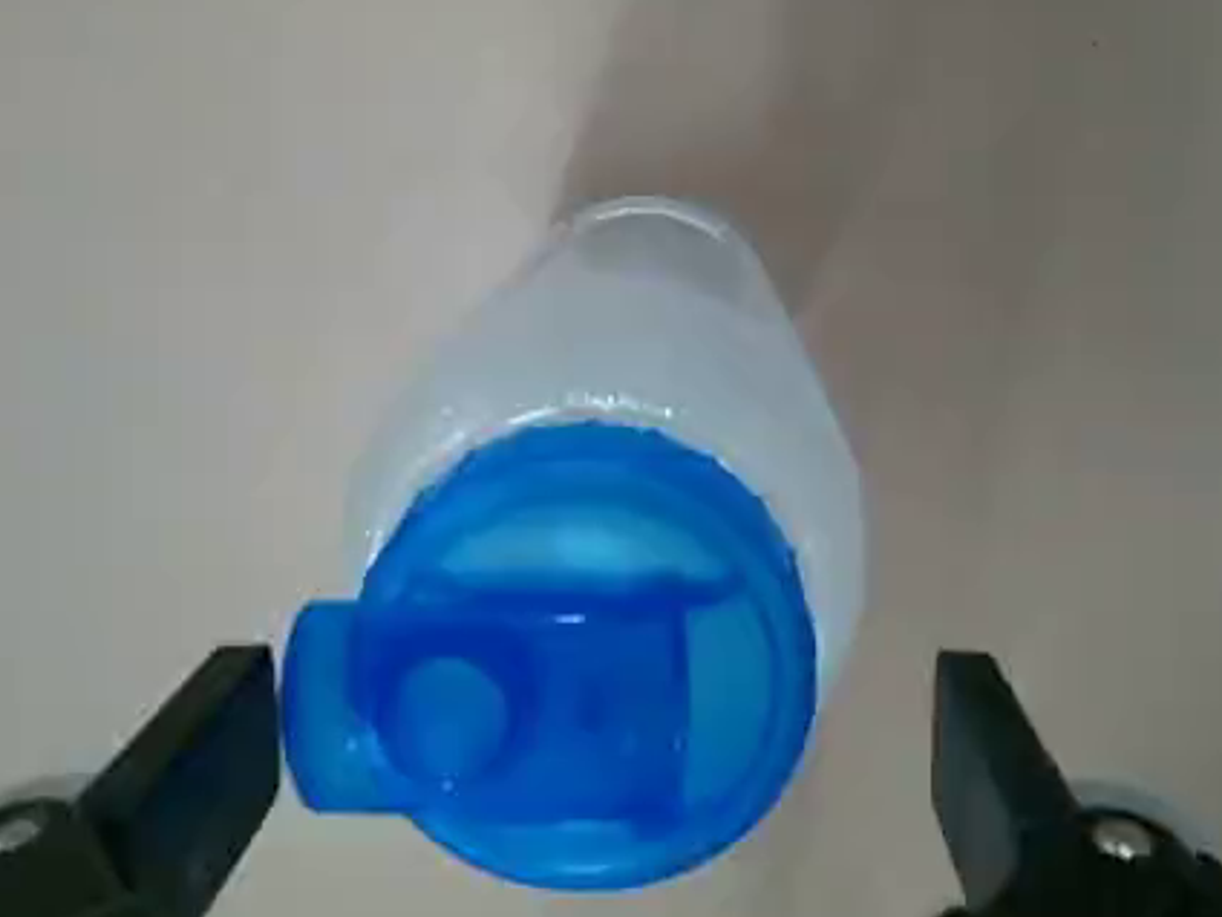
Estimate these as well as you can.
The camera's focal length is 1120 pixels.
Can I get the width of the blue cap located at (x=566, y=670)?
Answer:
My estimate is 5.9 centimetres.
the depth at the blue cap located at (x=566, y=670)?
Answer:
That's 13.5 centimetres.
